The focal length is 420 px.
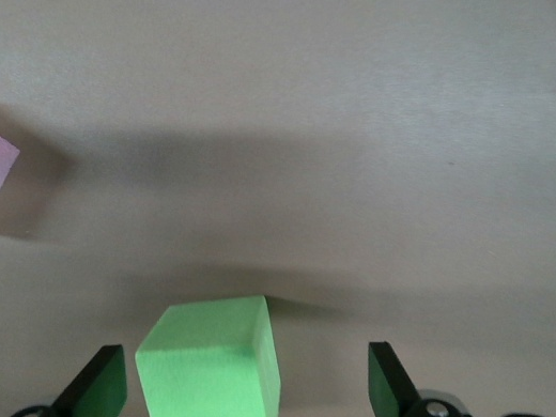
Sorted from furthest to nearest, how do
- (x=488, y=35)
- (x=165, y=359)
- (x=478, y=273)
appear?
(x=478, y=273), (x=488, y=35), (x=165, y=359)

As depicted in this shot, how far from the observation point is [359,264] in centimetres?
23.5

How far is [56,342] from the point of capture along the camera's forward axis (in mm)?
260

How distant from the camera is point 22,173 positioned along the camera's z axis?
0.797ft

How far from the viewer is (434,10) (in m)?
0.208

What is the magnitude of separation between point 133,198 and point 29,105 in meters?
0.080

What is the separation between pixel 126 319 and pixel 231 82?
15.5 cm

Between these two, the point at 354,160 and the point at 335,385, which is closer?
the point at 354,160

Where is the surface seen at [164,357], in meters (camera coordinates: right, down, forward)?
(-0.048, 0.063, 0.175)

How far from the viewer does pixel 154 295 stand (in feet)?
0.817

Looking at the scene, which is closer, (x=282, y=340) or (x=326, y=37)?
(x=326, y=37)

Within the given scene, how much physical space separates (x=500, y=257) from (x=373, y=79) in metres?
0.120

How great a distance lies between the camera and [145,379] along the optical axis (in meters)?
0.177

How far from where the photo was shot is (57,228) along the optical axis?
0.810 ft

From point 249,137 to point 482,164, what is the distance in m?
0.126

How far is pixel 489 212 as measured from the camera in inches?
8.81

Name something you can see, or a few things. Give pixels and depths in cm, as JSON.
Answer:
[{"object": "green block", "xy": [212, 373], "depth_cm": 17.4}]

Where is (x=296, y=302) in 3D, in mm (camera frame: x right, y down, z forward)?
(11, 54, 242)
